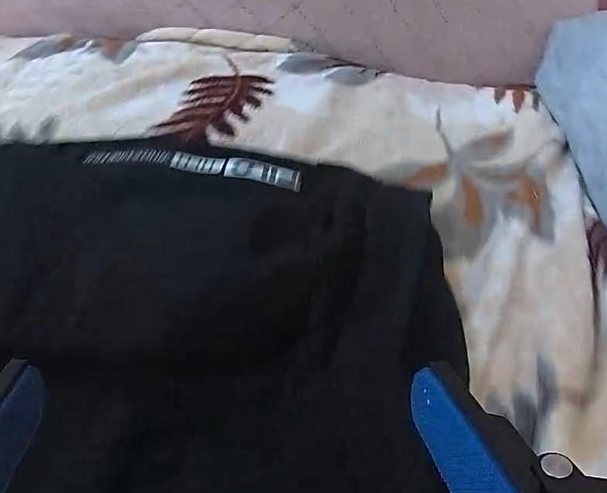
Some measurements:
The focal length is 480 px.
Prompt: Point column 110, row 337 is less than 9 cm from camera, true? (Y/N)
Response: N.

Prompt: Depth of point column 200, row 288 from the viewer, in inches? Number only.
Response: 7.7

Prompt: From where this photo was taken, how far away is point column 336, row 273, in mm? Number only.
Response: 213

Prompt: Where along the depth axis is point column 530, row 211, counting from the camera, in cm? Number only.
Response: 28.7

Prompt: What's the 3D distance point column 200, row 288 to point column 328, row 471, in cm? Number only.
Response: 9.4

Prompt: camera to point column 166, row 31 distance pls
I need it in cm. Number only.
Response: 37.7

